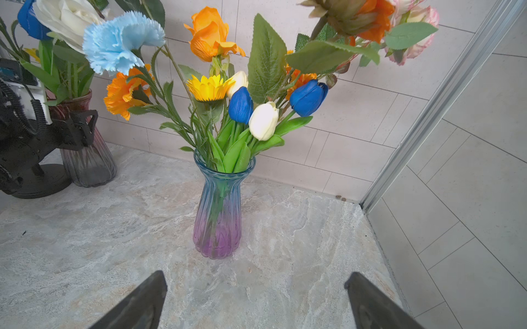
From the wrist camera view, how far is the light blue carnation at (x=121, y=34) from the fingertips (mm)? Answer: 212
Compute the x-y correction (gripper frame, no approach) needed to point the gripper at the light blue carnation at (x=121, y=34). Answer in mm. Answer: left by 119, up by 116
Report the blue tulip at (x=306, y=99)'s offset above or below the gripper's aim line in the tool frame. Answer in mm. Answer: up by 62
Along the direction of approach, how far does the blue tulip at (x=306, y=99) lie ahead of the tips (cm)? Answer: 16.4
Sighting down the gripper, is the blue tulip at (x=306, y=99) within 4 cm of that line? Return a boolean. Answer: false
